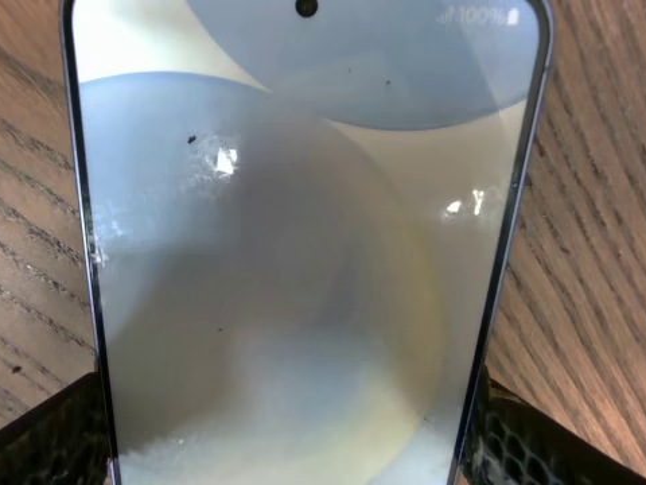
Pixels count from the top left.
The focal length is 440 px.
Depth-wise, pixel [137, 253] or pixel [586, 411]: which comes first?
pixel [137, 253]
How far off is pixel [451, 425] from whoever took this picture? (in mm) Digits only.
94
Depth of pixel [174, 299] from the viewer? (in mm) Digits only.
82
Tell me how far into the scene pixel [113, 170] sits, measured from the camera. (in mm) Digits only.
75
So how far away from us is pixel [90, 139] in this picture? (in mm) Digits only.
74
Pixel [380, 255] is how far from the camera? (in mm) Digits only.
83
